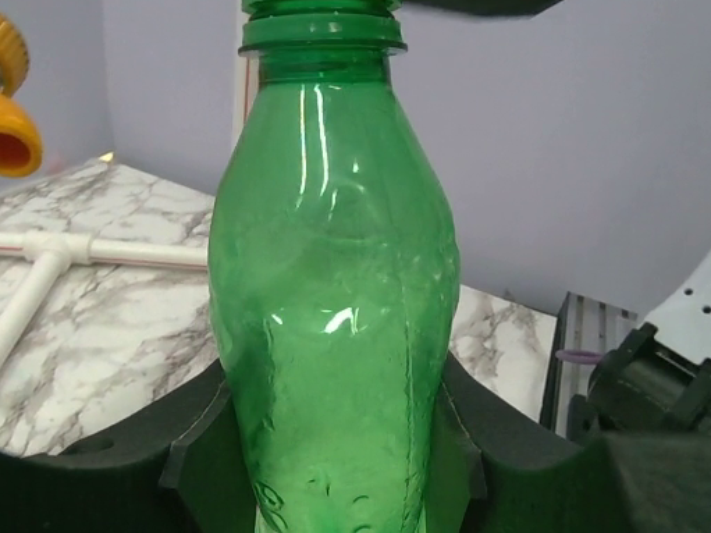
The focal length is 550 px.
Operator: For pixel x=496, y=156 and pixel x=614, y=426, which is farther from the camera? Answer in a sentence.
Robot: That's pixel x=496, y=156.
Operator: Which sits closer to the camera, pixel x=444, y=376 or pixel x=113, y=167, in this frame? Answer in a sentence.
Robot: Pixel x=444, y=376 is nearer.
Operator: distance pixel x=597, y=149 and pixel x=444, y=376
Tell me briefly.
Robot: Approximately 0.608 m.
